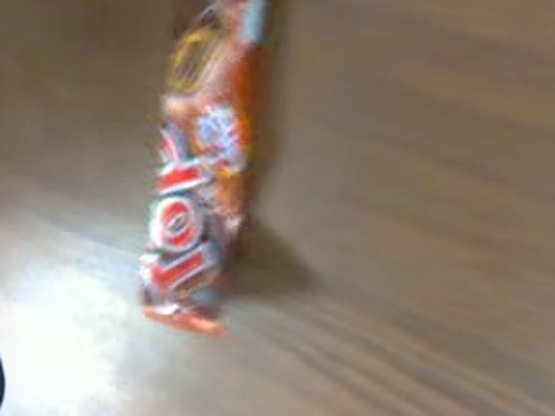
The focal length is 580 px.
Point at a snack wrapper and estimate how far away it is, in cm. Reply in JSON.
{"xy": [198, 213], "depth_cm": 25.9}
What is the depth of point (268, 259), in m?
0.272
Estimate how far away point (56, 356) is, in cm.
35.0
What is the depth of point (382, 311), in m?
0.248
